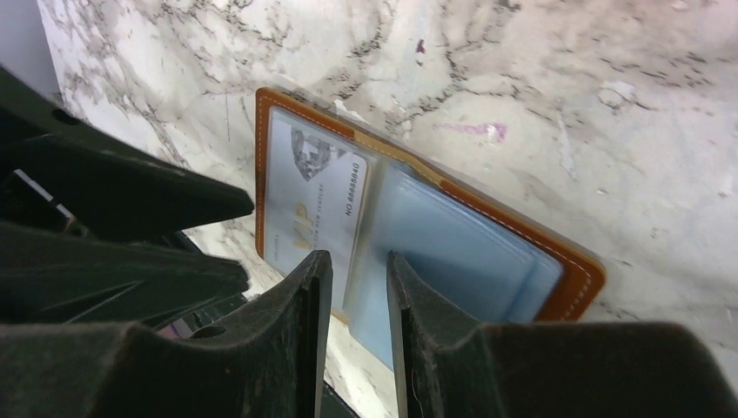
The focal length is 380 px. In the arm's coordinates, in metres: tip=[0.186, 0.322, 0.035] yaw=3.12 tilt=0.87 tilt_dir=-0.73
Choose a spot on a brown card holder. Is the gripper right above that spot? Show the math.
Brown card holder: pixel (580, 283)
Spot straight below the gripper: (381, 247)
Offset right in the picture: about 0.074 m
Offset up in the picture: about 0.010 m (measured parallel to the ground, though from here the point appears below the landing spot)
Picture right, in the arm's axes = (cos(yaw), sin(yaw)) = (cos(3.12), sin(3.12)) = (-1.000, 0.022)
Picture up, in the arm's axes = (-sin(yaw), cos(yaw)) = (-0.022, -1.000)
Move = offset right * picture right + offset up * picture up = 0.074 * (-1.000, 0.022) + 0.010 * (-0.022, -1.000) = (-0.074, -0.008) m
Target = tip + move = (0.186, 0.322) + (-0.074, -0.008) = (0.112, 0.314) m
Distance to move = sqrt((-0.074)^2 + (-0.008)^2) = 0.074 m
Lined up (within 0.02 m)? 0.074 >= 0.02, so no
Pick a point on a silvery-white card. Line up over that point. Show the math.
Silvery-white card: pixel (316, 171)
Spot straight below the gripper: (381, 247)
Offset right in the picture: about -0.036 m
Offset up in the picture: about 0.027 m
Picture right, in the arm's axes = (cos(yaw), sin(yaw)) = (cos(3.12), sin(3.12)) = (-1.000, 0.022)
Picture up, in the arm's axes = (-sin(yaw), cos(yaw)) = (-0.022, -1.000)
Move = offset right * picture right + offset up * picture up = -0.036 * (-1.000, 0.022) + 0.027 * (-0.022, -1.000) = (0.035, -0.028) m
Target = tip + move = (0.186, 0.322) + (0.035, -0.028) = (0.221, 0.294) m
Distance to move = sqrt(0.035^2 + (-0.028)^2) = 0.045 m
Lined up before the move (within 0.02 m)? 0.045 >= 0.02, so no
